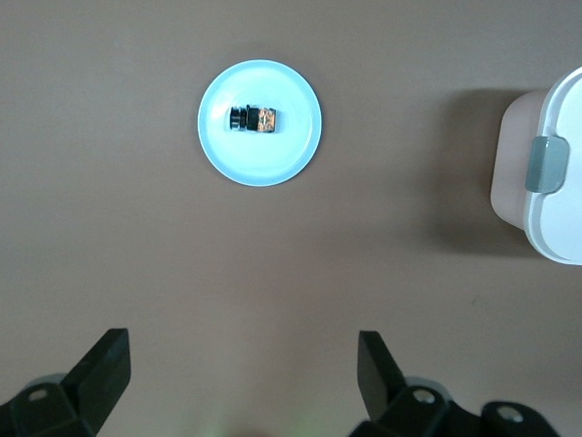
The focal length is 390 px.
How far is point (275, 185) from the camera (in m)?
0.615
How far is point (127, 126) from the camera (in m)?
0.605
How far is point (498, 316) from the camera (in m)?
0.641
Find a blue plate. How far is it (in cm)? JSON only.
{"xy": [252, 158], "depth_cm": 60.5}
